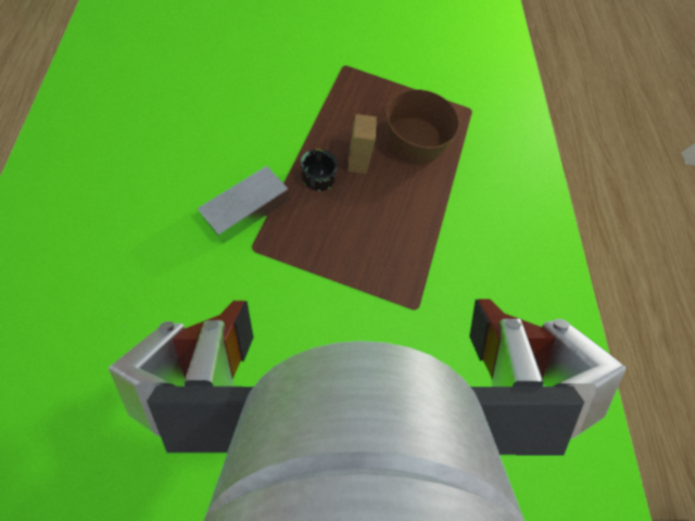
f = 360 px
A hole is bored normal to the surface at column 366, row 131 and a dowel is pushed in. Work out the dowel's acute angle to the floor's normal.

0°.

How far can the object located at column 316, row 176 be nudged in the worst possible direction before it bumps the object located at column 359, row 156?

1.7 centimetres.

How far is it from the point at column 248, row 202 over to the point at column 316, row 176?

10.4 centimetres.

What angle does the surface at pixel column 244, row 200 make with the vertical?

90°.

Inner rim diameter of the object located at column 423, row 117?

9.9 centimetres.

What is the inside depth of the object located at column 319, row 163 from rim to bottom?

2.5 centimetres.

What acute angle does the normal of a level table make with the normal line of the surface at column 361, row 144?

90°.

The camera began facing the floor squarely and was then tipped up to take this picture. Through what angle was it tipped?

22°.

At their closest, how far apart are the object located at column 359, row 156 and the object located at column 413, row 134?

2.4 centimetres.

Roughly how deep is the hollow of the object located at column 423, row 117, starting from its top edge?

4.5 centimetres.

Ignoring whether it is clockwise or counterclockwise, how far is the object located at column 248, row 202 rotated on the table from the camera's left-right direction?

41°.

